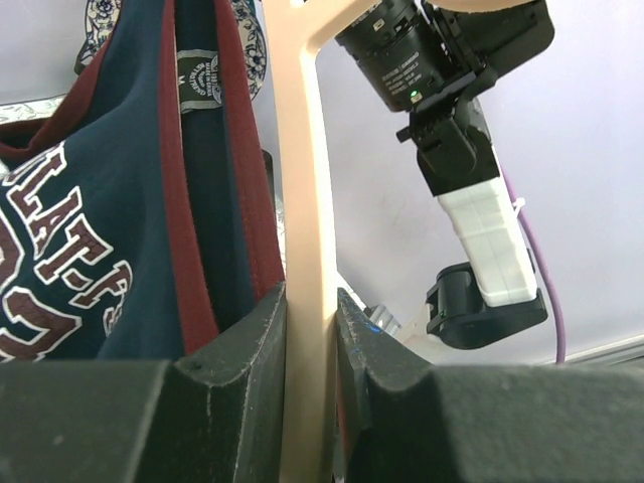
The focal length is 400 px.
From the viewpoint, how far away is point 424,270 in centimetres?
88.8

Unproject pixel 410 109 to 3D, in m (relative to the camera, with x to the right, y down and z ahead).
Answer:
(0.072, -0.103, 0.297)

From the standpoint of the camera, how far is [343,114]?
0.820m

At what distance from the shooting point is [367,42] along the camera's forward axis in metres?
0.267

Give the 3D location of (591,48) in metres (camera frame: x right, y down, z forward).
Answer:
(0.406, -0.287, 0.571)

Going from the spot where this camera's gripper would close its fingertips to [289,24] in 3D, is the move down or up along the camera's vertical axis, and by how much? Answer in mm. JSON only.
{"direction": "up", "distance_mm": 92}

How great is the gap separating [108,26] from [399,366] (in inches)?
21.81

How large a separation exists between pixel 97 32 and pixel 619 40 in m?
0.699

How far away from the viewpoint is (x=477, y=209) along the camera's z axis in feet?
1.113

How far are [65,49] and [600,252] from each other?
986 mm

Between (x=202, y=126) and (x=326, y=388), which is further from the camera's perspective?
(x=202, y=126)

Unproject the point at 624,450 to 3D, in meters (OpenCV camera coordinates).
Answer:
(0.023, 0.015, 0.029)

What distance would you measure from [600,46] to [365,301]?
26.72 inches

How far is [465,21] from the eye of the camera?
24.8 centimetres

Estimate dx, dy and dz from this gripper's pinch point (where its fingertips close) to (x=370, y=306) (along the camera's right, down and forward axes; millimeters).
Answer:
(146, 138, 857)

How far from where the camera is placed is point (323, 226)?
4.65 inches

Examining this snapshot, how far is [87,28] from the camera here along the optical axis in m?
0.463

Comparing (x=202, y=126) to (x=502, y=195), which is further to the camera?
(x=502, y=195)

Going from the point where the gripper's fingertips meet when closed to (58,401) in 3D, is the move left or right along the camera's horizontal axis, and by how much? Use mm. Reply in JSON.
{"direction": "left", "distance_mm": 19}

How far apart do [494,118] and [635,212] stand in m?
0.271

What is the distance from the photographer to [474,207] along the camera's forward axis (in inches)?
13.31

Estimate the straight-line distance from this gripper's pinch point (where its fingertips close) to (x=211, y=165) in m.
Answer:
0.079

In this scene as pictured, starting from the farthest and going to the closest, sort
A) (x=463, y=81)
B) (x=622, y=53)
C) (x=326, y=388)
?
(x=622, y=53) → (x=463, y=81) → (x=326, y=388)

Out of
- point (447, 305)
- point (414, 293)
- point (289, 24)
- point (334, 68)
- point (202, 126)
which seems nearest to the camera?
point (289, 24)

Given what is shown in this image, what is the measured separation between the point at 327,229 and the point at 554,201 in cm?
70.5

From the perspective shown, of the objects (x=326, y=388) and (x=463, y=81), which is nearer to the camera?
(x=326, y=388)

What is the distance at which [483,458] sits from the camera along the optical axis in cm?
2.9
